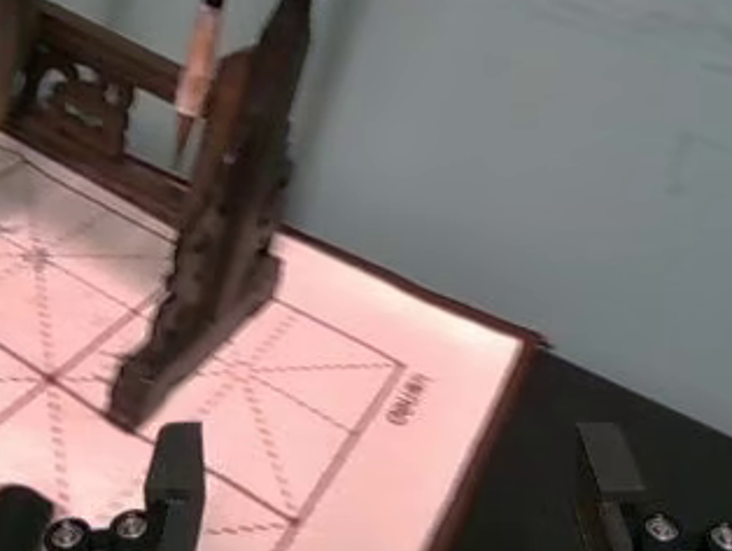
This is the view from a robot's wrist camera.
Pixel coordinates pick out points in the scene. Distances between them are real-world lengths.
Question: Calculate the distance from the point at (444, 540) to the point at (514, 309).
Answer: Approximately 13.4 cm.

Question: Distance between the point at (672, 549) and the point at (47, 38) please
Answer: Approximately 27.1 cm.

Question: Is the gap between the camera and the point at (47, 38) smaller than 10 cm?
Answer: No.

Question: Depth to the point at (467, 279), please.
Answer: Approximately 42.2 cm.

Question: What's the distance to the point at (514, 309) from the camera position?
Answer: Approximately 42.1 cm.

